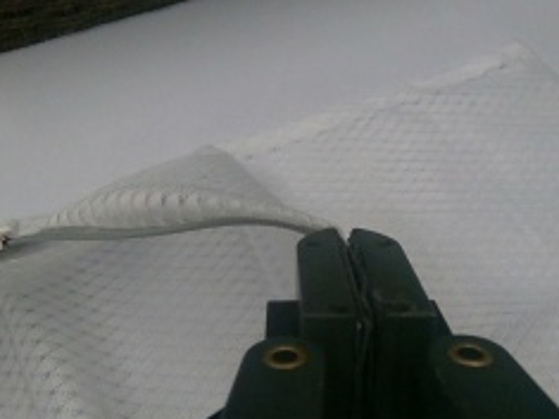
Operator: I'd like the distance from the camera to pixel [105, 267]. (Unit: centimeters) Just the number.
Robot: 22.6
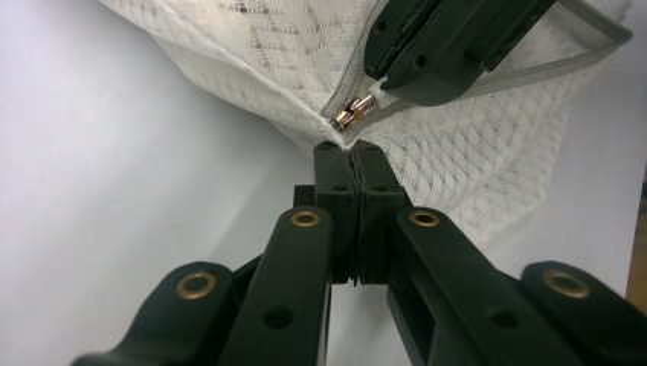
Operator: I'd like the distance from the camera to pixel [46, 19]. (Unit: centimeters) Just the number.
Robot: 15.1
